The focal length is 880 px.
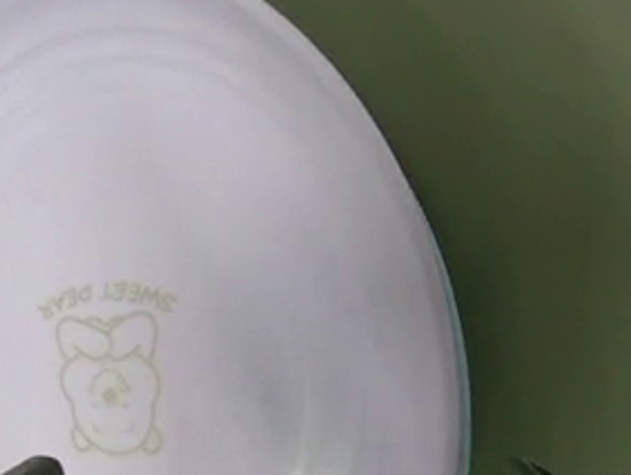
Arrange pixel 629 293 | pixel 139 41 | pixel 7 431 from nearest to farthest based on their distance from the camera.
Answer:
pixel 629 293 → pixel 139 41 → pixel 7 431

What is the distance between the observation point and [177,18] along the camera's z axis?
199mm

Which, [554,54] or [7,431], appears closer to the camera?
[554,54]

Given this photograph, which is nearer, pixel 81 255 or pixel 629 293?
pixel 629 293

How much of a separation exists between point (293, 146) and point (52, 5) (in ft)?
0.222

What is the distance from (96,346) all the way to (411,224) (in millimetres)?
93

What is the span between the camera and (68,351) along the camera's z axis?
225 millimetres

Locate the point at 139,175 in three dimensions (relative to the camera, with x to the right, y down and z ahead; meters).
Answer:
(-0.043, -0.015, 0.217)

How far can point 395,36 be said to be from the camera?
0.213 m

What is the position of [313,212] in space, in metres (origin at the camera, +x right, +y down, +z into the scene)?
(-0.001, -0.005, 0.196)

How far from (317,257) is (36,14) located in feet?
0.294

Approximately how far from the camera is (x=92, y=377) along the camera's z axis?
22.1 cm

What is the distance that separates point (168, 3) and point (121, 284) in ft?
0.224

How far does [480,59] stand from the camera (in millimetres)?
204

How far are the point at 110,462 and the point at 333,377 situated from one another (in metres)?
0.066

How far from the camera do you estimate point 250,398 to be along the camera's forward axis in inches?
8.05

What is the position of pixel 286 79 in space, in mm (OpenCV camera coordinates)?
(-6, -32, 187)

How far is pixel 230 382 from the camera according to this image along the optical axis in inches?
8.14

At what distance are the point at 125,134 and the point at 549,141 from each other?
10.0 cm

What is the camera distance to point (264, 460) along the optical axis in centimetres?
20.2

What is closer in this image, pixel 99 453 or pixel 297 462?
pixel 297 462

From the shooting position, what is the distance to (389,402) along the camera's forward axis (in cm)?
18.6

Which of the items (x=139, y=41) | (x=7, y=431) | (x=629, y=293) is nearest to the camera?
(x=629, y=293)
